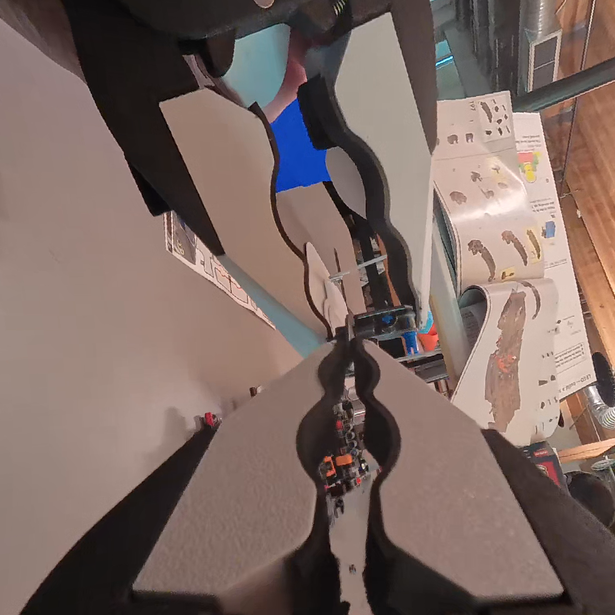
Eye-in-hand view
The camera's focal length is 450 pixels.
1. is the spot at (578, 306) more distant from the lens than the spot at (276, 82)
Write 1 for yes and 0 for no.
1
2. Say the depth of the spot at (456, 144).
61.8 centimetres
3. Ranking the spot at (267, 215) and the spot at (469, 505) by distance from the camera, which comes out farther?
the spot at (267, 215)
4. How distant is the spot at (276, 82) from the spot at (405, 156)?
5.5 centimetres
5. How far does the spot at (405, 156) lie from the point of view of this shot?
15.5 centimetres
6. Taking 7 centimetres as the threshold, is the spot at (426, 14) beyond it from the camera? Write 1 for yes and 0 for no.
1
